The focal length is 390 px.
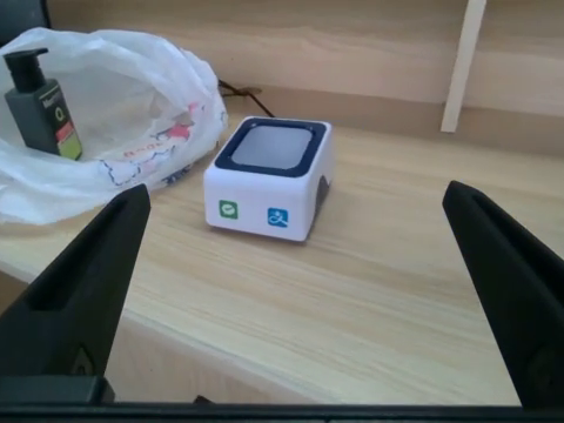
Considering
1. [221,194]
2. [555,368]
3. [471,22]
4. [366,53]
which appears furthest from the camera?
[366,53]

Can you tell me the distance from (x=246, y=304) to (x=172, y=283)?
6.4 cm

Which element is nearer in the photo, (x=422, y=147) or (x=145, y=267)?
(x=145, y=267)

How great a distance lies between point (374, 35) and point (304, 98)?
135mm

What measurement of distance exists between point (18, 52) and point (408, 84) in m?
0.508

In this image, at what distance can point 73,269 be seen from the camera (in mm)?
86

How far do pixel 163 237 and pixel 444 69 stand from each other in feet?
1.483

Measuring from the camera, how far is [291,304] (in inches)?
10.95

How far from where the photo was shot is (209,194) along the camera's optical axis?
1.049 feet

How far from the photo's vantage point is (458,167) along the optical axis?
0.414 m

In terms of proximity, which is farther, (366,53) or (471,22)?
(366,53)

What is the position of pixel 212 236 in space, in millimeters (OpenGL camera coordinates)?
(-63, -23, -341)

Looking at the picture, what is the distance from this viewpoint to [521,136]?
1.510 feet

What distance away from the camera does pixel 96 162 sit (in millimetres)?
402

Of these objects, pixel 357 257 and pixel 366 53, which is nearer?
pixel 357 257

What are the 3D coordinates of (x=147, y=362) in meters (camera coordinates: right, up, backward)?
(-0.104, -0.117, -0.292)

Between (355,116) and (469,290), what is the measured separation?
32.1 centimetres

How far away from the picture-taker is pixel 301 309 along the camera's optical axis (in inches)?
10.79

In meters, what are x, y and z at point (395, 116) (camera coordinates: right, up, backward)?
(0.155, 0.129, -0.529)

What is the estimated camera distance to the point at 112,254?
0.302 ft

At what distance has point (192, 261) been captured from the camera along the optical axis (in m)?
0.318

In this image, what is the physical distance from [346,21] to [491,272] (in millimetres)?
556

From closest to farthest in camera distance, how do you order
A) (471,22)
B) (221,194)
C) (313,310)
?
1. (313,310)
2. (221,194)
3. (471,22)
